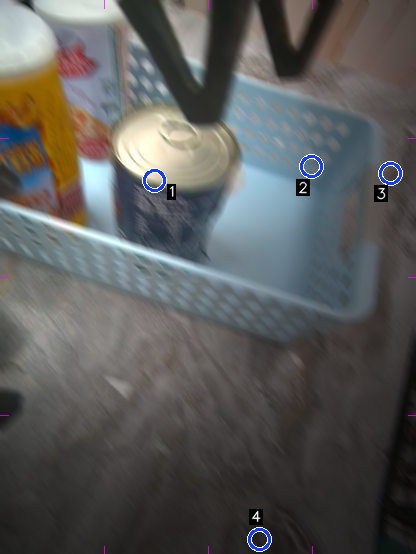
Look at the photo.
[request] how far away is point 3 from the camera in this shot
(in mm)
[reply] about 415 mm
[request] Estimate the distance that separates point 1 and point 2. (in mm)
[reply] about 205 mm
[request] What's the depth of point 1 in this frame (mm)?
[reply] about 183 mm
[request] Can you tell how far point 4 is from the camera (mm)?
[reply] about 194 mm
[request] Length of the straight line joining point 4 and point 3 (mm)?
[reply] about 407 mm
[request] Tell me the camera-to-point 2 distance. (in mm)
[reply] about 336 mm
